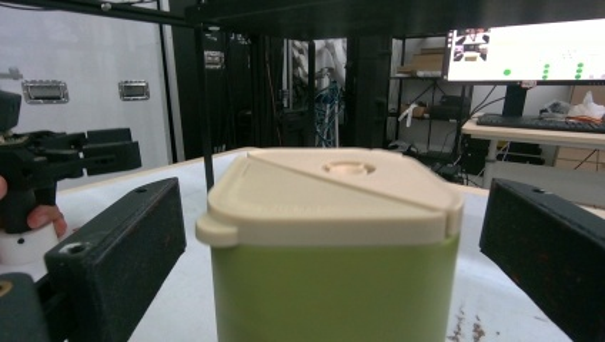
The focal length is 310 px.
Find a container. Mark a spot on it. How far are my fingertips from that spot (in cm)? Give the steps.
Where the fingertips would meet: at (326, 188), depth ≈ 11.2 cm
Container: at (336, 250), depth ≈ 6.0 cm
Ahead = object depth - fingertip depth = 6.0 - 11.2 = -5.2 cm
Right of the fingertips ≈ -0.2 cm
Down from the fingertips ≈ 0.9 cm
Total distance = √(ahead² + right² + down²) = √((-5.2)² + (-0.2)² + 0.9²) = 5.3 cm
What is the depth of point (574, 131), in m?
1.032
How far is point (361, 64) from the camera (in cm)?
234.4
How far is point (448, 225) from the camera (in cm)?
6.2
